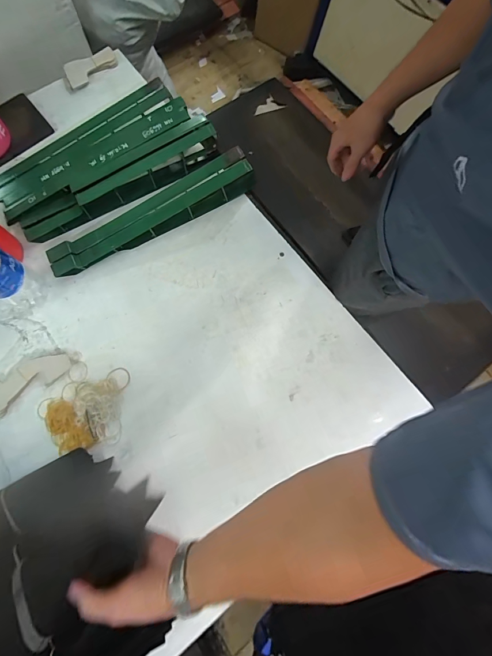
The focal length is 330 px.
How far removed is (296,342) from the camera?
0.76 m

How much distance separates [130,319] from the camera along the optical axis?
0.72 m

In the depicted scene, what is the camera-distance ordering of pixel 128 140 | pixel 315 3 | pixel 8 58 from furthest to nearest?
1. pixel 315 3
2. pixel 8 58
3. pixel 128 140

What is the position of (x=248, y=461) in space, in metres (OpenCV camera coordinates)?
(-0.004, 0.242, 0.707)

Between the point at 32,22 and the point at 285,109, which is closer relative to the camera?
the point at 32,22

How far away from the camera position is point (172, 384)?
2.381 ft

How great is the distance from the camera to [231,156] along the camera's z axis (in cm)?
68.6

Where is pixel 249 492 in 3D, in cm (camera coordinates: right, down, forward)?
(-0.3, 28.8, 68.8)

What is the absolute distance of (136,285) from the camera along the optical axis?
734mm

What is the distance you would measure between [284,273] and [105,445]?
514 mm

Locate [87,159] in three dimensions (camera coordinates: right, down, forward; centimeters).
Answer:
(-37.3, -39.3, 68.3)

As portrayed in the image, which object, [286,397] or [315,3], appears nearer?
[286,397]

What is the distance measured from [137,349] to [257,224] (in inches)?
15.51

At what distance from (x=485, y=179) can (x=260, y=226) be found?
57.5cm

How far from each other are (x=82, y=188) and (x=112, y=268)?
194mm

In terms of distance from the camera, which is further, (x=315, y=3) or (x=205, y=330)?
(x=315, y=3)

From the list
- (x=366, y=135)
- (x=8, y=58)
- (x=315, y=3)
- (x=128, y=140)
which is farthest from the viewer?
(x=315, y=3)

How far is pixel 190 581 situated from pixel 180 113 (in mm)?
816

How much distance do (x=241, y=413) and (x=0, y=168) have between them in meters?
0.83

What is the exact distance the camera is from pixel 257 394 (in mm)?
740

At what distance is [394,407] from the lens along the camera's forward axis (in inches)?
28.88

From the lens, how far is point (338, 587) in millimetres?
321

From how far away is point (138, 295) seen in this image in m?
0.73
